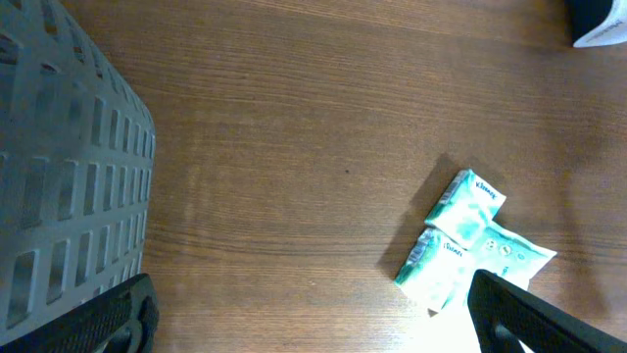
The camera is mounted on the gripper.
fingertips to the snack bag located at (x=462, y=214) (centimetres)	29.6
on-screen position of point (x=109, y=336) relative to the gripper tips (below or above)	below
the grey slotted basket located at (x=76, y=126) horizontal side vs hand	left
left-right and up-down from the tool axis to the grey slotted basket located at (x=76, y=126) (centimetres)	left by 11.1, then up by 2.8
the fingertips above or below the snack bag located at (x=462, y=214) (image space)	below
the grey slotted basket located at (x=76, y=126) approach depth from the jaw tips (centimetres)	7.2
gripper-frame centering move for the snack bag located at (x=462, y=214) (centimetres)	right by 16.1, then down by 11.5
